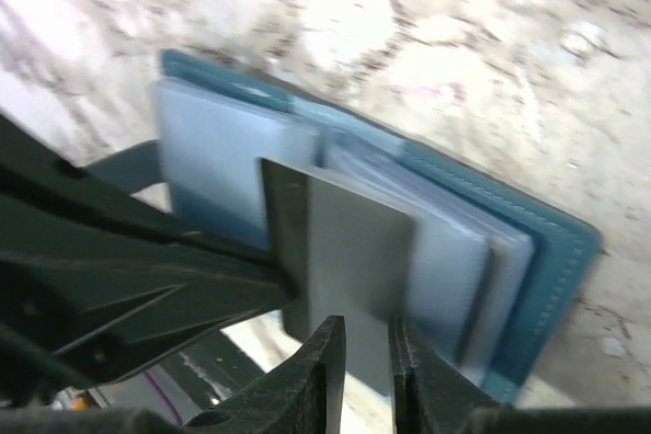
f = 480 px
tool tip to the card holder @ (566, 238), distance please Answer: Approx. 6.6cm.
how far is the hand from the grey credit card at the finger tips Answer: Approx. 2.9cm.
